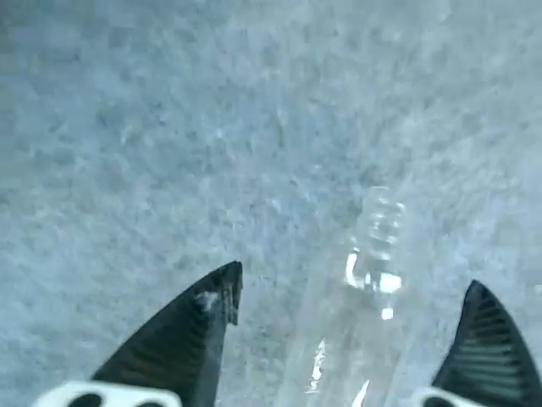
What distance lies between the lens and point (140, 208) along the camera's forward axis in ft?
0.486

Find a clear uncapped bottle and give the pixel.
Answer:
(373, 281)

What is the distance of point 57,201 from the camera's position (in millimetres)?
148

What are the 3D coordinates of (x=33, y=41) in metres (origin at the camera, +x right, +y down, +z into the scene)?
(-0.083, -0.055, 0.128)

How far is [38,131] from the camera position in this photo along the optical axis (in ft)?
0.454

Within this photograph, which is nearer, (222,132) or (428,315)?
(222,132)

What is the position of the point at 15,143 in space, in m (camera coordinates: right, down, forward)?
(-0.097, -0.022, 0.140)

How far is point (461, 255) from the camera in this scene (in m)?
0.153

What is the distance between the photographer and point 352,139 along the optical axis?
137 mm

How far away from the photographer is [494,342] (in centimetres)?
8.5

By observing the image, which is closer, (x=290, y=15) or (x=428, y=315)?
(x=290, y=15)

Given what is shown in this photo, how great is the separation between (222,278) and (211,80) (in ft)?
0.220

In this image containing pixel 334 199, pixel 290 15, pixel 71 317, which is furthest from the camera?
pixel 71 317

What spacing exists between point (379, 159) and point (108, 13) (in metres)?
0.104

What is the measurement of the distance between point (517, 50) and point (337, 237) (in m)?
0.089

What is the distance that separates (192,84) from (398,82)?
0.070 m

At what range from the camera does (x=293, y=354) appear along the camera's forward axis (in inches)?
6.83

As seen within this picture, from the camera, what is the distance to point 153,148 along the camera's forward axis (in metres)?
0.140
